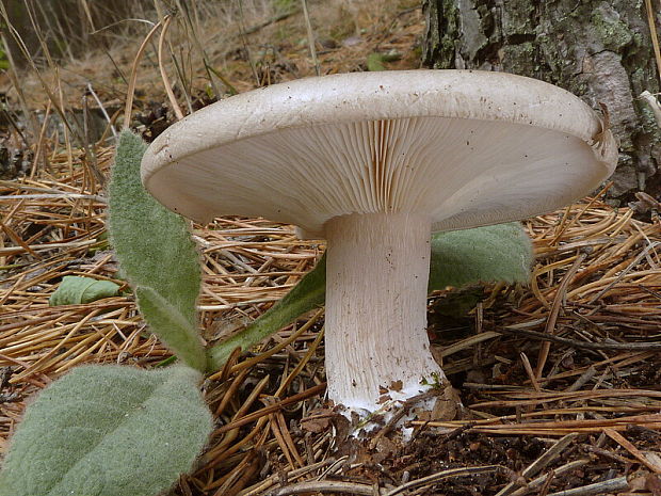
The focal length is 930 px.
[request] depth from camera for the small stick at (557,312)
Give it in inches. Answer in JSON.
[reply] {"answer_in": 10.6}
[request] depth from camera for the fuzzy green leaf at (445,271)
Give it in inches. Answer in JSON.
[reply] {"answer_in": 10.5}
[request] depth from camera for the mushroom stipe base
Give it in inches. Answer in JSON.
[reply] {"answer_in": 9.5}
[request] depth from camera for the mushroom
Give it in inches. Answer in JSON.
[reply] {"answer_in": 9.2}
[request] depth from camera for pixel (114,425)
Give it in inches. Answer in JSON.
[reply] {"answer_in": 8.5}
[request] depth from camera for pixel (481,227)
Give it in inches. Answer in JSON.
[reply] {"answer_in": 11.1}
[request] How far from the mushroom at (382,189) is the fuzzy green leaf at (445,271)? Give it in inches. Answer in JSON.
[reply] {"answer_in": 1.7}
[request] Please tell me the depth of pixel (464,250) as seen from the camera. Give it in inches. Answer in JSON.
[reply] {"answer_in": 10.6}
